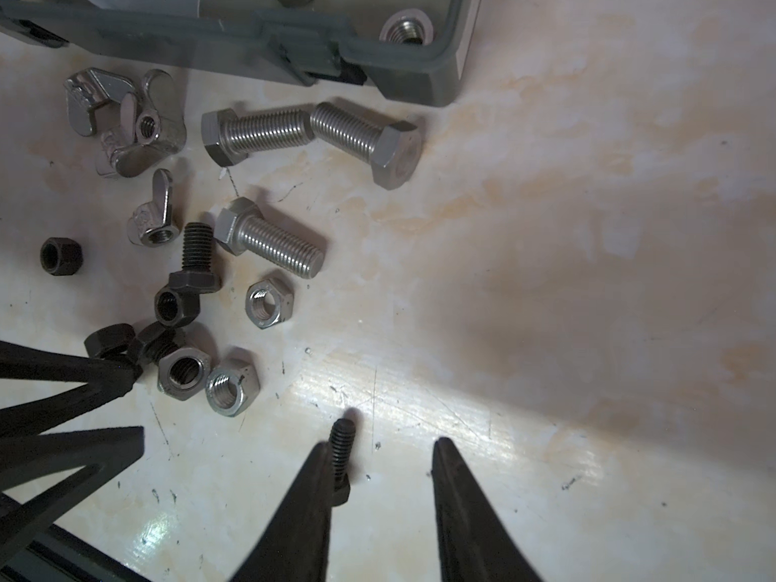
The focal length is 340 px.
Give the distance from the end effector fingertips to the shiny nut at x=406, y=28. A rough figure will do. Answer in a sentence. The Euclidean distance from the gripper fingertips to the shiny nut at x=406, y=28 is 156 millimeters.
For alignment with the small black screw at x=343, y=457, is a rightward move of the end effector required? no
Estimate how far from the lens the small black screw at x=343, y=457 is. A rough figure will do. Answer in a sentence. The scene depth at the small black screw at x=343, y=457 is 159 millimeters.
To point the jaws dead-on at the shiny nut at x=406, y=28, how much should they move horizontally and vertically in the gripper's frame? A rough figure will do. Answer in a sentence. To line the gripper up with the shiny nut at x=406, y=28 in its own frame, it should move 8 millimeters right and 110 millimeters up.
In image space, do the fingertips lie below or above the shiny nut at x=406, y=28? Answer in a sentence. The fingertips appear below the shiny nut at x=406, y=28 in the photo.
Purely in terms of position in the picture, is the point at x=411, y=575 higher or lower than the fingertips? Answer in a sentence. The point at x=411, y=575 is lower in the picture.
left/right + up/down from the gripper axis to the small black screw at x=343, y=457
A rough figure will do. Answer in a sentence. The alignment correction needed for the small black screw at x=343, y=457 in the end effector's frame is 21 millimeters left and 56 millimeters down.
